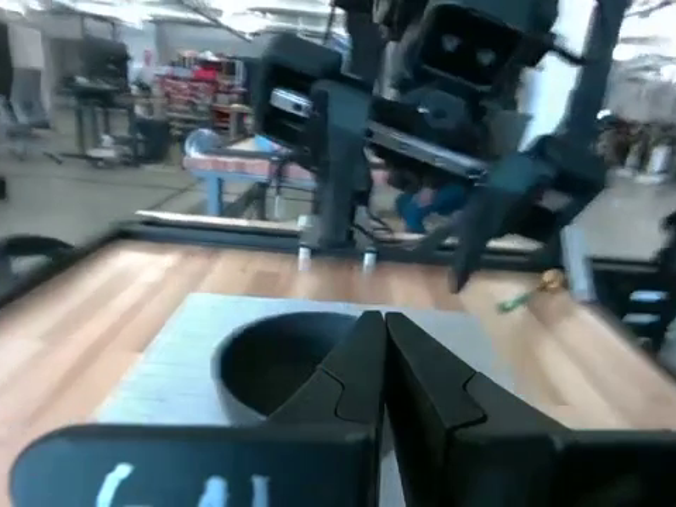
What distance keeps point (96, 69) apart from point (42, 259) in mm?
4772

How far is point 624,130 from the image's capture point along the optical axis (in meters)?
4.108

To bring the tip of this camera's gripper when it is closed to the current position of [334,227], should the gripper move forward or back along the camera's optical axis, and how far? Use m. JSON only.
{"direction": "forward", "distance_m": 0.105}

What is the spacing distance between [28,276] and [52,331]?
0.431ft

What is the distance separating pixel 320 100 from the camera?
22.5 centimetres

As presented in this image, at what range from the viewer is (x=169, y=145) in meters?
4.794

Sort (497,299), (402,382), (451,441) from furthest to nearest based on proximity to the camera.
1. (497,299)
2. (402,382)
3. (451,441)

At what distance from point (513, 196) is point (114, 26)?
523.5 cm

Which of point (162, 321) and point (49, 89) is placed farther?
point (49, 89)

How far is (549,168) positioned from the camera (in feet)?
0.750

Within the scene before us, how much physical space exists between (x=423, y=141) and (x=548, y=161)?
0.211 ft

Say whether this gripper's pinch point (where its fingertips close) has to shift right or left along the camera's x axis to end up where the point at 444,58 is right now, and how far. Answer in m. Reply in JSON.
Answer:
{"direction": "right", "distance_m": 0.040}

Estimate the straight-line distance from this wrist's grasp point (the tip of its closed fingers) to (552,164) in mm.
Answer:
167

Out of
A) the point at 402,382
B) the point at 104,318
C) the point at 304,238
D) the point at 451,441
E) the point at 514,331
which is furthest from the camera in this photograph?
the point at 304,238

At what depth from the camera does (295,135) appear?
245 millimetres

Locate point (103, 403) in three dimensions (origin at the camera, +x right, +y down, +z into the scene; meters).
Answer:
(-0.192, 0.123, 0.375)

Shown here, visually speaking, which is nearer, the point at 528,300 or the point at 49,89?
the point at 528,300

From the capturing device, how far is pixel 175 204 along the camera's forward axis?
374.2cm

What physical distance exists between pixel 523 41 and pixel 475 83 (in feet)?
0.101

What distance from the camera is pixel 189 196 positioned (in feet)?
13.267

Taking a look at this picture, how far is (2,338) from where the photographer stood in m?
0.455

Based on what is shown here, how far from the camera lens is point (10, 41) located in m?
4.377

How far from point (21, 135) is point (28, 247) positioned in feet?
16.580

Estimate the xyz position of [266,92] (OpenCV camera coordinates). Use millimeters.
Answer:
(-36, -82, 233)

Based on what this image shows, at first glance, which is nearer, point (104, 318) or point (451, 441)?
point (451, 441)

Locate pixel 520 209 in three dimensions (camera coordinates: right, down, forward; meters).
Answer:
(0.098, -0.024, 0.243)

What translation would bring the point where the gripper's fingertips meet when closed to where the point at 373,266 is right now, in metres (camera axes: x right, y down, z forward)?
(0.046, 0.002, 0.633)
